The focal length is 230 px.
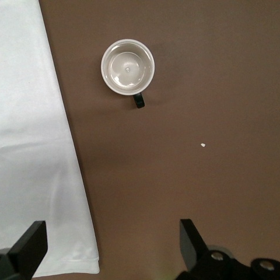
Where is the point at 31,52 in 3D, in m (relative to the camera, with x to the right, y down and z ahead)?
(-0.225, -0.183, 0.457)

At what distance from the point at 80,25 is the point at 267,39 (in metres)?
0.384

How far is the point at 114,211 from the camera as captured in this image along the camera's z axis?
0.562 meters

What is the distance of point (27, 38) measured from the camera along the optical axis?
449 millimetres

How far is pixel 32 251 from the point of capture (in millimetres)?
123

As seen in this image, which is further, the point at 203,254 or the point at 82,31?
the point at 82,31

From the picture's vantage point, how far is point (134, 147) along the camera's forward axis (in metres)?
0.521

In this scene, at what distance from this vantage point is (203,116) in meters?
0.510

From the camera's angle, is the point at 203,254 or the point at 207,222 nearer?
the point at 203,254

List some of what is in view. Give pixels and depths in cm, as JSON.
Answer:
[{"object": "mug", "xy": [127, 66], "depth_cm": 47.3}]

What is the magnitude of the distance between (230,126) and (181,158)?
0.428 feet

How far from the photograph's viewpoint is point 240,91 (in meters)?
0.499

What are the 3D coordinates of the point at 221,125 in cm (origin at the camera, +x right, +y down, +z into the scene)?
(18.2, -3.2, 51.7)

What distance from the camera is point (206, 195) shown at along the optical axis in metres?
0.561

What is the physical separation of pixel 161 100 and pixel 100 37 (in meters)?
0.180

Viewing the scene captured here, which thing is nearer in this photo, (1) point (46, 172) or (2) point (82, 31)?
(2) point (82, 31)

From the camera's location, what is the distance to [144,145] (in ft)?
1.708

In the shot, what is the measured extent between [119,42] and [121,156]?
245mm
